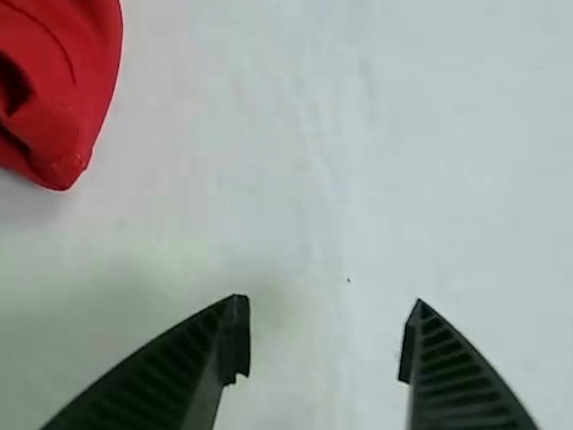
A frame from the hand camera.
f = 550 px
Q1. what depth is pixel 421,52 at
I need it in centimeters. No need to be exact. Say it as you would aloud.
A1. nineteen centimetres

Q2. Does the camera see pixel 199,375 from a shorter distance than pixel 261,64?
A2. yes

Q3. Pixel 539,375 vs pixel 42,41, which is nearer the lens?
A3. pixel 42,41

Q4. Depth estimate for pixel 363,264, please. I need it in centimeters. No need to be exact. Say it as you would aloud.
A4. sixteen centimetres

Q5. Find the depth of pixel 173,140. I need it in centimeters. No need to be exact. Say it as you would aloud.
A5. sixteen centimetres

